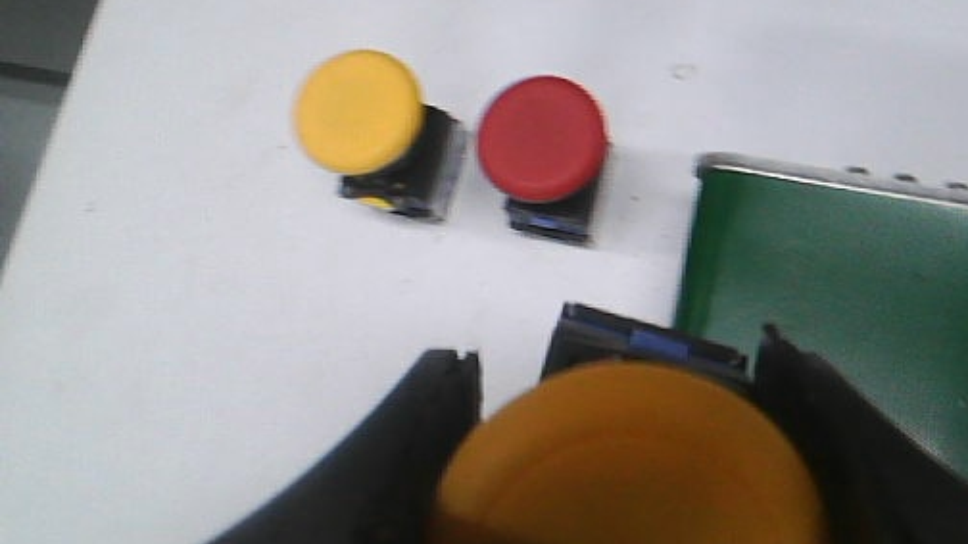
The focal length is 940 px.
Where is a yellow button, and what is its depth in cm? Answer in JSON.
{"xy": [360, 112], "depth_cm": 28.1}
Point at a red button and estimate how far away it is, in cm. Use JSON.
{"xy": [544, 127], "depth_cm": 27.5}
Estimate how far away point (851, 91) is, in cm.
34.2
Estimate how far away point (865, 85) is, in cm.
34.3
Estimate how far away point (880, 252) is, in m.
0.260
